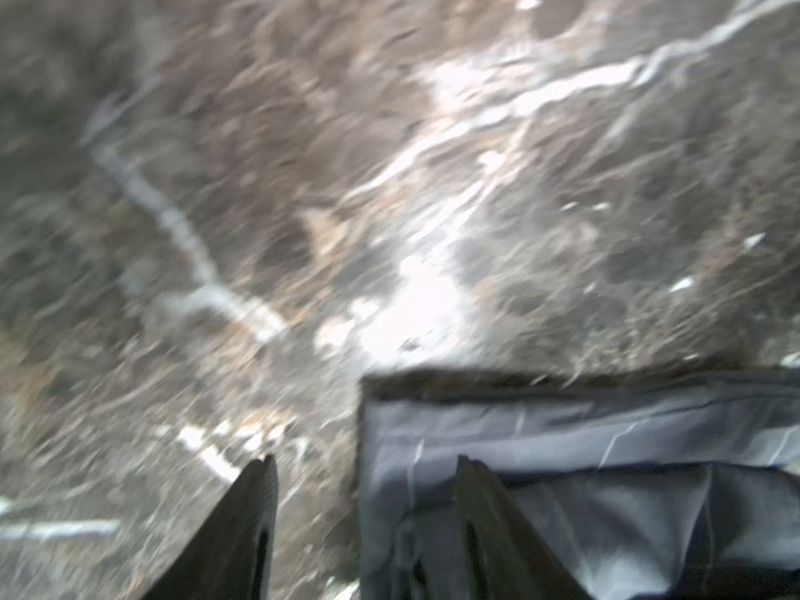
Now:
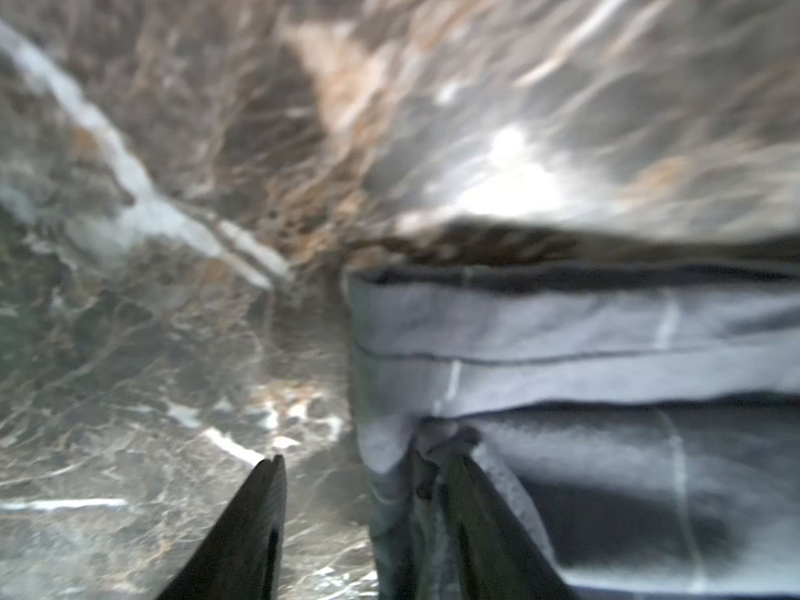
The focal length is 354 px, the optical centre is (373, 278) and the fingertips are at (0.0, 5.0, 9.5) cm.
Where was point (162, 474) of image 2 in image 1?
[157, 495]
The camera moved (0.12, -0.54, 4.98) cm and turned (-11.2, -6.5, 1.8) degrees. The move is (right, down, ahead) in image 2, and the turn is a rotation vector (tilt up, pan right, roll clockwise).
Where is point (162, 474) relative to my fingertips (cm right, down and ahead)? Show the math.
Same point in image 1: (157, 495)
Lens distortion: small
Corrected for the turn = (157, 495) rotated by (11.2, 6.5, -1.8) degrees = (230, 405)
Disparity in y = 405 - 474 = -69 px
Pixels from centre = 405 - 278 = 127 px
Depth = (focal length · move down - pixels from centre · move ahead) / disparity = (354 · (-0.54) - 127 · 4.98) / (-69) = (-191.16 - 632.46) / (-69) = -823.62 / (-69) = 11.9 cm
Right of the camera ≈ -7.1 cm
Down from the camera ≈ 6.2 cm
From the fingertips = (right, down, depth) - fingertips = (-7.1, 6.2, 11.9) - (0.0, 5.0, 9.5) = (-7.1, 1.2, 2.4) cm
Between the fingers? no
